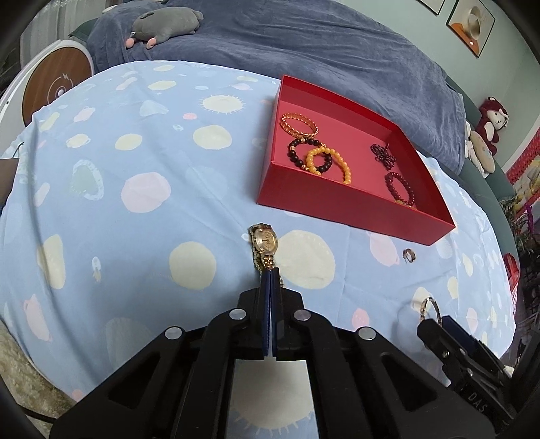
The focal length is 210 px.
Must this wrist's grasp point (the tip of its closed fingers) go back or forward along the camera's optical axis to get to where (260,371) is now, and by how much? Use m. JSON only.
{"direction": "back", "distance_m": 0.024}

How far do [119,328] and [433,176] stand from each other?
55.1 centimetres

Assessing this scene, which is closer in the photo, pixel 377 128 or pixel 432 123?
pixel 377 128

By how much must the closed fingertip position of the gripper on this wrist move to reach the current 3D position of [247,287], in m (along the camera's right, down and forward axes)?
(-0.016, 0.012, 0.008)

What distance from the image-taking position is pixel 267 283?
0.10 metres

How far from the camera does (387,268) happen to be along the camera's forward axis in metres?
0.18

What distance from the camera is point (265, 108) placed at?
287mm

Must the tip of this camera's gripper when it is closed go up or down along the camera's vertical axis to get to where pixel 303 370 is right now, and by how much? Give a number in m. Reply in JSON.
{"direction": "down", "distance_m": 0.068}

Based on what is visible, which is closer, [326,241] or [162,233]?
[162,233]

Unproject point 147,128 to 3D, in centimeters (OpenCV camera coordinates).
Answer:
(-14.7, -10.8, 20.0)

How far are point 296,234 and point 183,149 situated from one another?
0.14 meters

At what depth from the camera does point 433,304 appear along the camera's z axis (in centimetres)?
16.5

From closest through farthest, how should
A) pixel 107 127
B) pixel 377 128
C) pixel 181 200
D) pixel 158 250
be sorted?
1. pixel 158 250
2. pixel 181 200
3. pixel 107 127
4. pixel 377 128

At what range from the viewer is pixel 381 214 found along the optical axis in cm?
17.6

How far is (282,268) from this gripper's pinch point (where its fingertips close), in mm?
25

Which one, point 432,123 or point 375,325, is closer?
point 375,325

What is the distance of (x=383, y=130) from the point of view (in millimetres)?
333

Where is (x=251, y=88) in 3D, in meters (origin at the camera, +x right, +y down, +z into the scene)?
(-0.034, -0.239, 0.326)

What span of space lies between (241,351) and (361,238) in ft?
0.54

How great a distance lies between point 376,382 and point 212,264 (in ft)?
0.41

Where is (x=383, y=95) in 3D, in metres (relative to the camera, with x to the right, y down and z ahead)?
(0.623, -0.683, 0.870)

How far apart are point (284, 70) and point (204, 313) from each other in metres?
0.89

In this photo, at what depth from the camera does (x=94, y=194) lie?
13.8 cm

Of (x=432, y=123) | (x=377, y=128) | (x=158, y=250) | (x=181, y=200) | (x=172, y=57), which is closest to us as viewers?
(x=158, y=250)

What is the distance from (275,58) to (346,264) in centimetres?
89.5

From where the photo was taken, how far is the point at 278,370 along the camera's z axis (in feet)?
0.36

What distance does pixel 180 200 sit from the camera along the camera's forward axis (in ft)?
0.53
